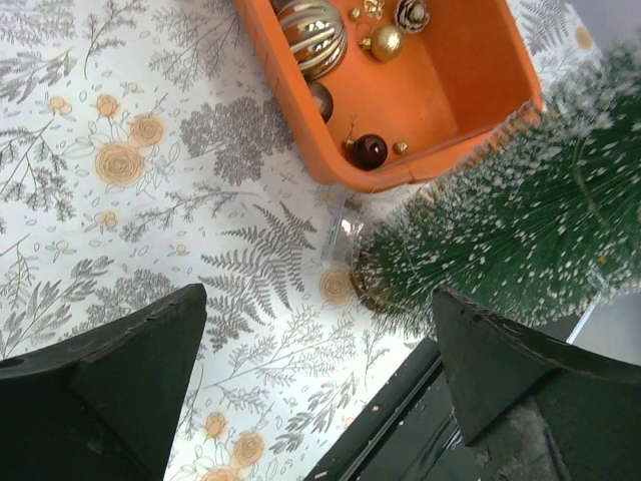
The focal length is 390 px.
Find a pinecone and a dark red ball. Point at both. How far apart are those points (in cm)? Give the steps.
Pinecone: pixel (406, 15), depth: about 45.9 cm
Dark red ball: pixel (368, 149), depth: about 40.8 cm
Offset across the image: about 18.0 cm
Depth offset = 45.9 - 40.8 = 5.1 cm
Distance = sqrt(offset across the image^2 + depth offset^2) = sqrt(18.0^2 + 5.1^2) = 18.7 cm
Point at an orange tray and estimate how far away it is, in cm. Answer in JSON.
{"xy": [462, 74], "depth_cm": 46.7}
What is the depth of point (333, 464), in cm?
38.6
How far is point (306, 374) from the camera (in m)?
0.386
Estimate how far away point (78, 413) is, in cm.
7.2
